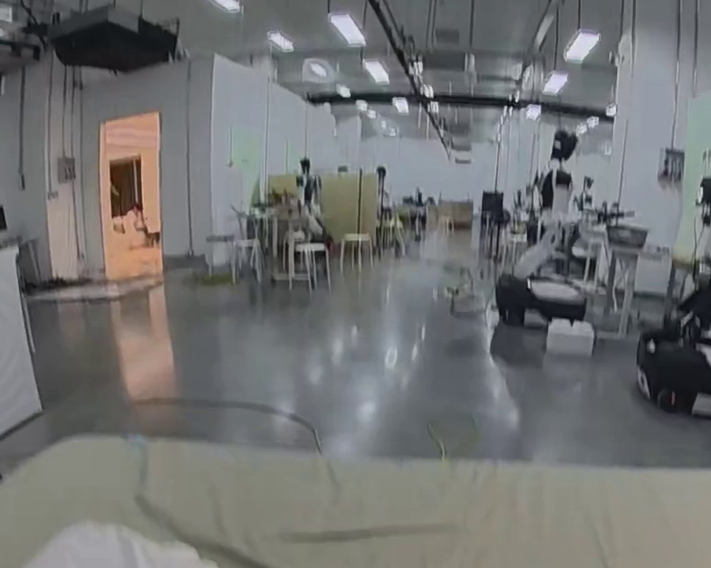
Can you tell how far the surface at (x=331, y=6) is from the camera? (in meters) 6.58 m.
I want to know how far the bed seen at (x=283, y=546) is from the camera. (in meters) 0.63 m.
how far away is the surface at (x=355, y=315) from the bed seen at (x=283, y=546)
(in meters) 3.45 m.
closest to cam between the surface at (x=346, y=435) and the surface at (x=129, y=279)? The surface at (x=346, y=435).
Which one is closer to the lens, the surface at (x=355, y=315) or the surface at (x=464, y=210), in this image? The surface at (x=355, y=315).
